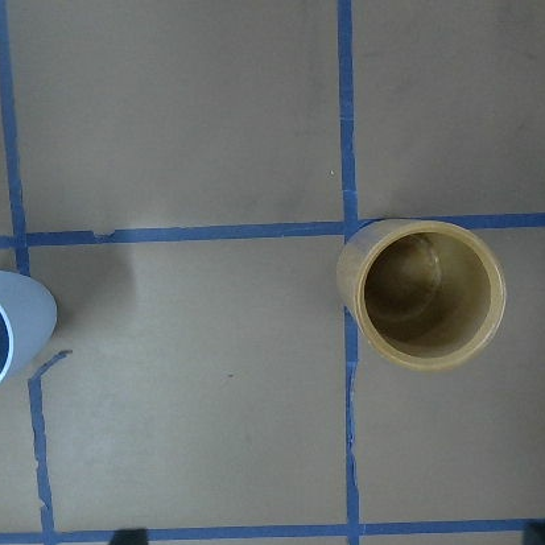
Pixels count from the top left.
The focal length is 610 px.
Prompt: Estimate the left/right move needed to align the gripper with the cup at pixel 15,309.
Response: 0.179m to the left

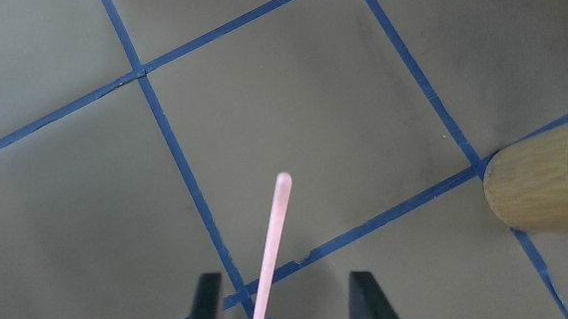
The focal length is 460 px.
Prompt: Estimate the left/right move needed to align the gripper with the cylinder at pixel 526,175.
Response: 0.195m to the right

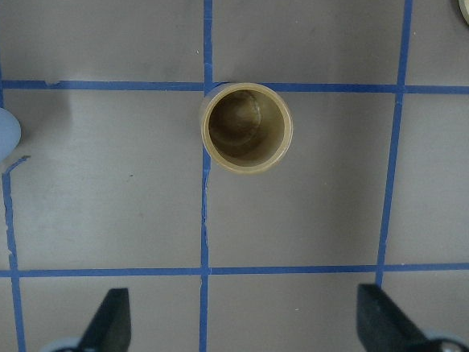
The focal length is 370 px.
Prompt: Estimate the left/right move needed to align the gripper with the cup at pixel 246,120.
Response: 0.027m to the right

